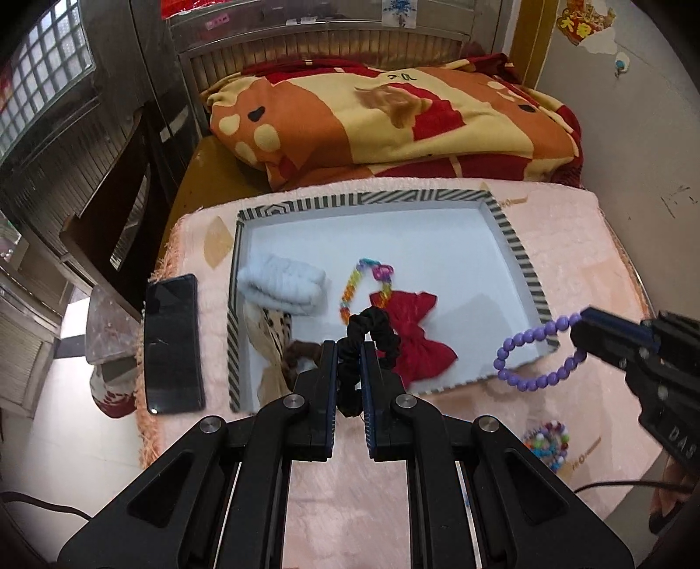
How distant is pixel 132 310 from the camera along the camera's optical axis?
0.359 meters

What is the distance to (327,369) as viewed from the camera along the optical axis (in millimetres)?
97

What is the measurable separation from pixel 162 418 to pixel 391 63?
2.464ft

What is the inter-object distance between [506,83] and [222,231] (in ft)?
2.146

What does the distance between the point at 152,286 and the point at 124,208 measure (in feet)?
0.562

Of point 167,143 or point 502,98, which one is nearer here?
point 502,98

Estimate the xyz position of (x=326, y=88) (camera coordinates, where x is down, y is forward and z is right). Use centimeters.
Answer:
(-28.5, 31.2, -2.8)

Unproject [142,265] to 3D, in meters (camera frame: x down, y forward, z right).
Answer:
(-0.037, 0.384, -0.368)

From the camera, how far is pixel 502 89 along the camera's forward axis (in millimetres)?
354

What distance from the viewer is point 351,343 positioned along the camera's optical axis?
0.129 m

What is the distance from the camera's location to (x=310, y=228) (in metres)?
0.320

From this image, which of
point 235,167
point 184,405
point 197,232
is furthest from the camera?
point 235,167

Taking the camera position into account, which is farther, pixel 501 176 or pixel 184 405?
pixel 501 176

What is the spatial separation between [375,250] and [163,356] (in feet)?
0.887

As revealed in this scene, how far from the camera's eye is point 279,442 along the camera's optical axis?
2.43 inches

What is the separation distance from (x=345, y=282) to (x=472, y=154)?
0.279 m

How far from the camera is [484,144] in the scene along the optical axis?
0.308m

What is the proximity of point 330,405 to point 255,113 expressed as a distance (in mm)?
340

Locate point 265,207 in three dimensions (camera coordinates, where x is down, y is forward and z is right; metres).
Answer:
(-0.092, 0.297, -0.095)

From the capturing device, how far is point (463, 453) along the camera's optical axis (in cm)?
6.3

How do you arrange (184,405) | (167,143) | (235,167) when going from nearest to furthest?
1. (184,405)
2. (235,167)
3. (167,143)

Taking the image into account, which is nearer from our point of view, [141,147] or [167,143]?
[141,147]

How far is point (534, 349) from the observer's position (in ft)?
0.813
